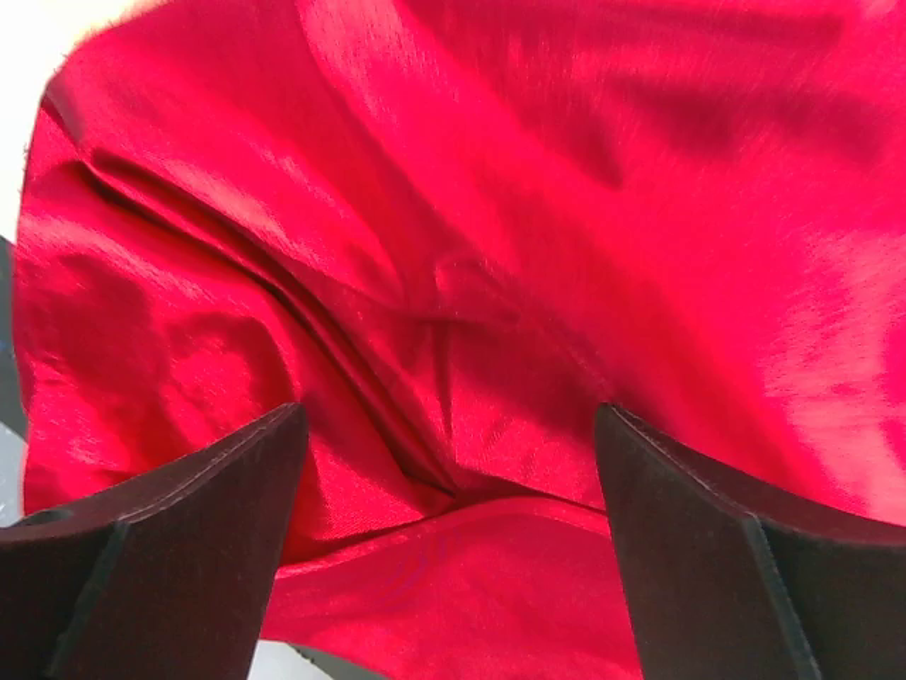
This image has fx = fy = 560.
Tell me the sideways offset of the red cloth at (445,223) relative to the end effector. Use a full sentence. To be in line with the red cloth, the fingertips should slide 0.1 cm left.
In the approach direction, what's the distance between the fingertips and the red cloth? Use a full sentence. The red cloth lies ahead of the gripper tips, along the gripper axis, by 3.3 cm.
